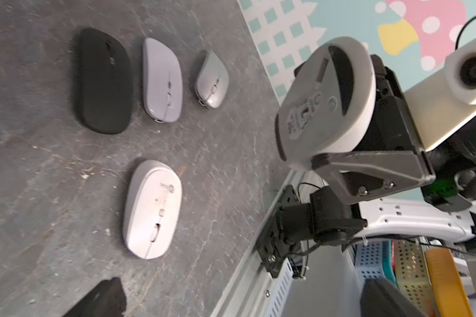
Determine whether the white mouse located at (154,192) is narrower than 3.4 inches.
yes
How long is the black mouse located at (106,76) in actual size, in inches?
about 4.1 inches
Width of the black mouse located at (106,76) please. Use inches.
about 2.1 inches
